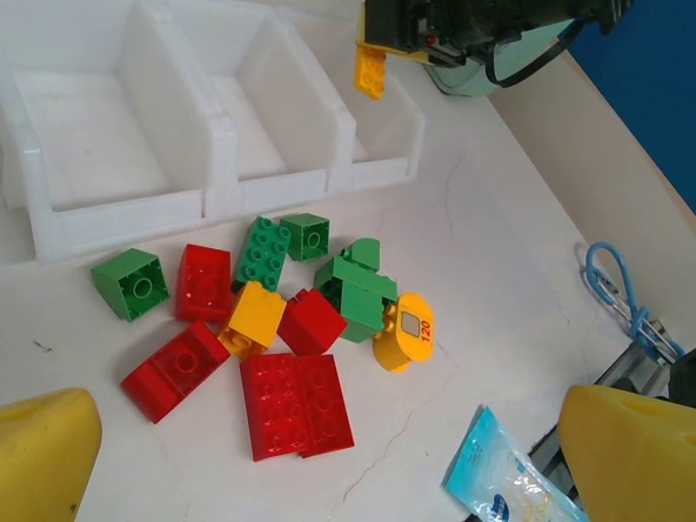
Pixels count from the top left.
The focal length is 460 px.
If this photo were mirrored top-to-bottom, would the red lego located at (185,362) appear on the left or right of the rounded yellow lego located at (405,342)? left
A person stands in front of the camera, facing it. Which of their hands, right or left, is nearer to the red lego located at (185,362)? right
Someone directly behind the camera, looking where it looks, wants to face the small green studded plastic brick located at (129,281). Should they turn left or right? left
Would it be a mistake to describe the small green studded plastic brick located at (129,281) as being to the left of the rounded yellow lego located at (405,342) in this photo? no
